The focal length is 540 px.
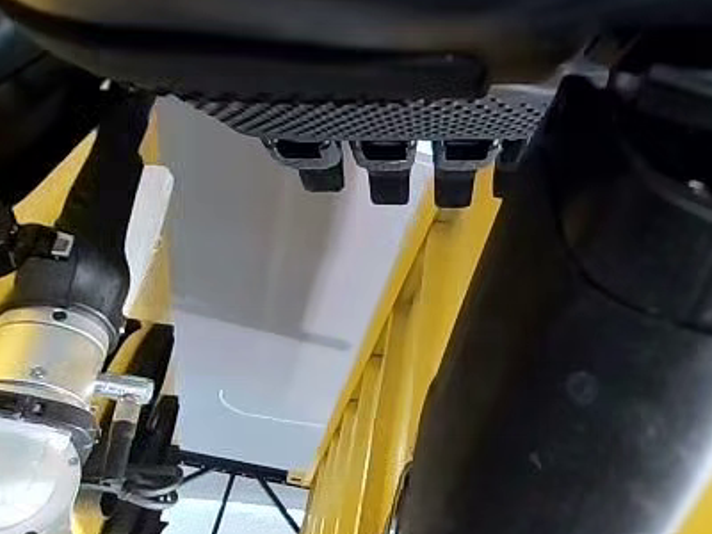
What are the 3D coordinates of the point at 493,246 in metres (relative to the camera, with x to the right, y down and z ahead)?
(0.018, -0.003, 0.070)

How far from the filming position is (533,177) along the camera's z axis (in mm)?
63

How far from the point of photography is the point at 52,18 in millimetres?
59

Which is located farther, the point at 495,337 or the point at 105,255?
the point at 105,255

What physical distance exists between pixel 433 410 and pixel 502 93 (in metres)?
0.048

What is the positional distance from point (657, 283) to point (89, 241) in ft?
1.159

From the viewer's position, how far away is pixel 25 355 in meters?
0.311

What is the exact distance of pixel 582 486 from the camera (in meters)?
0.068

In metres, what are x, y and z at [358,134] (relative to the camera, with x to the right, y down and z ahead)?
(0.001, -0.026, 0.104)

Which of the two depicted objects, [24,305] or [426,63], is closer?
[426,63]

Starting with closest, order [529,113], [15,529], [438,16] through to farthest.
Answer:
[438,16], [529,113], [15,529]

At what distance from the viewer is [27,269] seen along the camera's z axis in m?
0.338

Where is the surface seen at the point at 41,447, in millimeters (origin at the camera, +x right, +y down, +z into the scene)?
(-146, 85, 288)

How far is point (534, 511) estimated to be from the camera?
0.236ft

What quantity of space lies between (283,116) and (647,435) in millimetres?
73

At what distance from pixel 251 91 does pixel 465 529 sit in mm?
65

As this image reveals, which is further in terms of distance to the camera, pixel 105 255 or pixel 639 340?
pixel 105 255

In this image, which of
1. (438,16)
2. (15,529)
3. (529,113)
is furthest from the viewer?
(15,529)

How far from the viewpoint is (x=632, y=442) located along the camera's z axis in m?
0.063

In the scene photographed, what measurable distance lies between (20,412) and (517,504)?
28.4 centimetres

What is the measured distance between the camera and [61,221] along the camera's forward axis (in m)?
0.359

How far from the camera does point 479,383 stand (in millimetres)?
71
